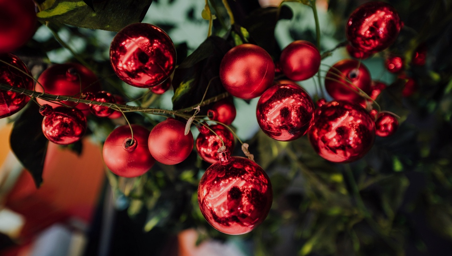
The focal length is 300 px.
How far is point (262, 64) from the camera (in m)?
0.281
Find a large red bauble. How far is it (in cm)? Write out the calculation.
Location: (234, 194)
Edge pixels: (228, 151), (241, 234)
Size in the image = √((241 - 228)² + (234 - 151)²) = 84 px
Actual size ≈ 6.9 cm
Depth = focal length × actual size / size in the image = 300 × 6.9 / 84 = 24.6 cm
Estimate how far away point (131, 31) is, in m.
0.254
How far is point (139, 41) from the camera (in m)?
0.254
